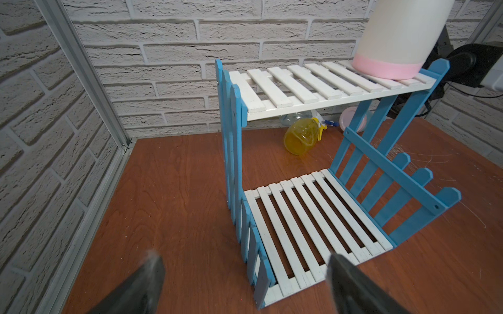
Operator: Edge to edge, how wide is the yellow bottle? Use a full sentence.
Robot: The physical width of the yellow bottle comes out to 8.8 centimetres.
Operator: Determine the length of the yellow bottle. Use a full sentence.
Robot: Physically, the yellow bottle is about 13.2 centimetres in length.
Operator: Compare the depth of the shelf rack and the yellow bottle; which is closer to the camera? Use a full sentence.
Robot: From the camera's viewpoint, the closer of the shelf rack and the yellow bottle is the shelf rack.
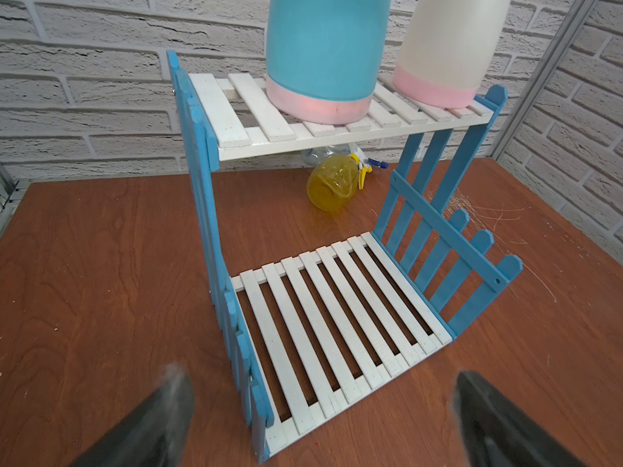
Operator: Edge to edge, how wide is the yellow container at (333, 178)? Use a full sentence.
Robot: The physical width of the yellow container at (333, 178) comes out to 11.8 centimetres.
Operator: Compare the depth of the light-blue container at (330, 2) and the yellow container at (333, 178); which is closer to the camera? Use a full sentence.
Robot: From the camera's viewpoint, the closer of the light-blue container at (330, 2) and the yellow container at (333, 178) is the light-blue container.
